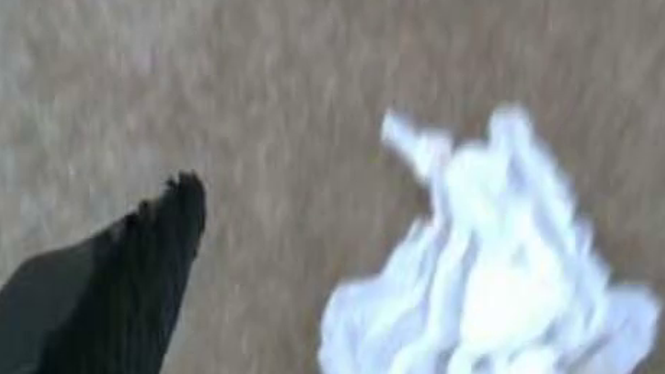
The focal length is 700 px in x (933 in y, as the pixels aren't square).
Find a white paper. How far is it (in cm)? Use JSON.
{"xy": [492, 338], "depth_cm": 22.6}
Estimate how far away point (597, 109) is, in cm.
27.5
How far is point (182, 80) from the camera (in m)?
0.281
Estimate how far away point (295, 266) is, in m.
0.256
